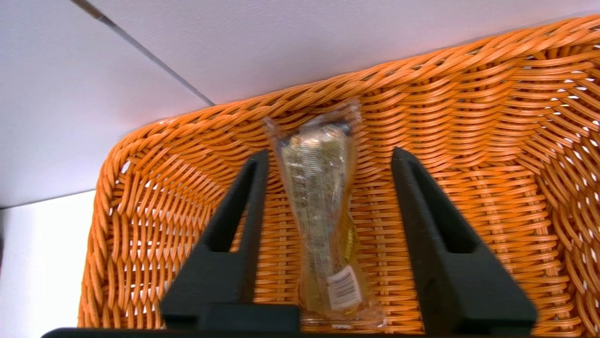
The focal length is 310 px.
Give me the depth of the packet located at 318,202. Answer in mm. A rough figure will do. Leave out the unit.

156

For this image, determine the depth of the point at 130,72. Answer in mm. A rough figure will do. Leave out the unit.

153

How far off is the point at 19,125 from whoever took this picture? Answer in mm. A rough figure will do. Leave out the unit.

190

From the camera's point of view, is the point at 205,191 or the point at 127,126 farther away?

point at 205,191

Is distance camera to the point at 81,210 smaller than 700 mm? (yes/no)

yes

